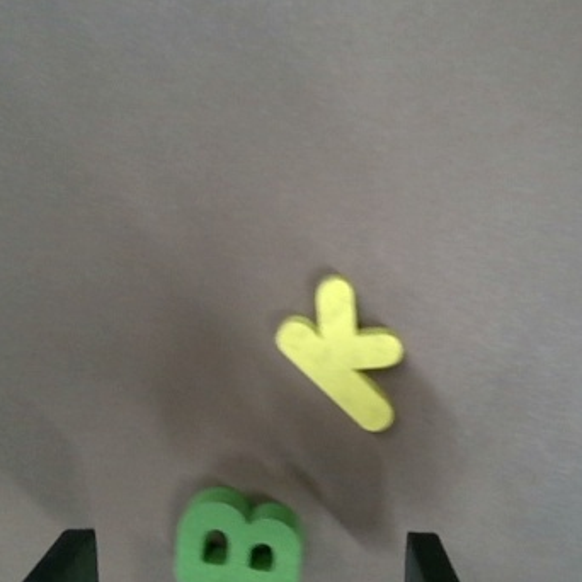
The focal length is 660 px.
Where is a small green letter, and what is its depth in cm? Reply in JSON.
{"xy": [239, 548], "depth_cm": 16.3}
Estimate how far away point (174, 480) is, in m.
0.168
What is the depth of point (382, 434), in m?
0.161
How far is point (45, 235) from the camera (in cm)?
15.7
